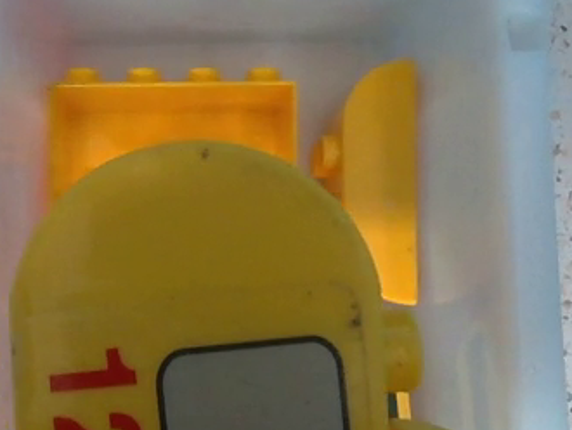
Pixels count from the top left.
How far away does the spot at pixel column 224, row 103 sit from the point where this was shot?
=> approximately 179mm
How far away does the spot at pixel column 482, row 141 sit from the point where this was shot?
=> approximately 144mm
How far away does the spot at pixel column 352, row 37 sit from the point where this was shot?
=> approximately 205mm
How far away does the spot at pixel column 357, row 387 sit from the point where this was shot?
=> approximately 73mm
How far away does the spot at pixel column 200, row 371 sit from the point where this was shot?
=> approximately 70mm
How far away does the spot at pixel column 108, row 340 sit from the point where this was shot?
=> approximately 69mm
